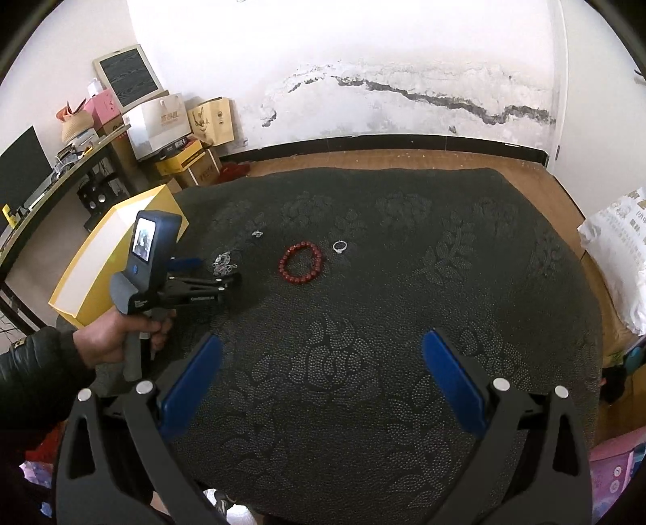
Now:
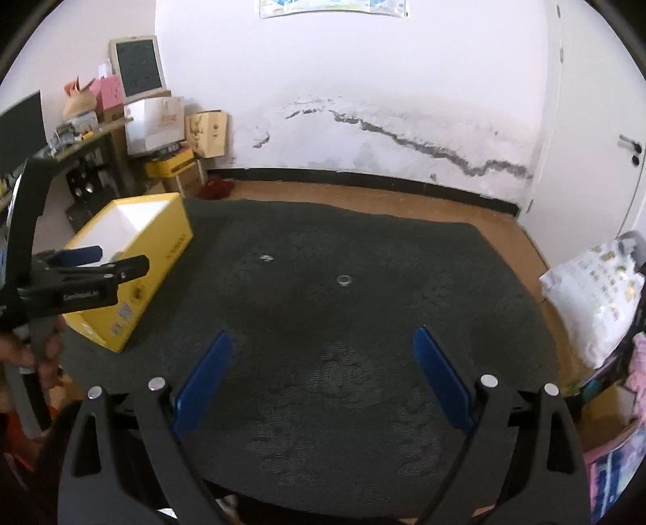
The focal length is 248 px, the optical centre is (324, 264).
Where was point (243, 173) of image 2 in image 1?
[257, 154]
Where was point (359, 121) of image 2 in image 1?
[365, 82]
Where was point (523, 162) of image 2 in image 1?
[544, 106]
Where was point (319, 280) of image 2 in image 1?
[311, 251]
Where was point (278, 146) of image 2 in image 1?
[287, 121]
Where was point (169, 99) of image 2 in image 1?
[166, 98]
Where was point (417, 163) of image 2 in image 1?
[433, 117]
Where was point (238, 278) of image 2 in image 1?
[228, 260]
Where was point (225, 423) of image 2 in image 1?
[208, 418]
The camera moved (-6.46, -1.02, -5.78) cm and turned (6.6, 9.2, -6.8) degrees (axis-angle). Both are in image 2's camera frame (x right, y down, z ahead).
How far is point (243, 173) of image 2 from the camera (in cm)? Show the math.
Match in image 1: (257, 154)
Lens distortion: too large to triangulate
Estimated depth ≈ 175.4 cm
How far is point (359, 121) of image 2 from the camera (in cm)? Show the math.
Match in image 1: (365, 82)
Lens distortion: too large to triangulate
Estimated depth ≈ 138.4 cm
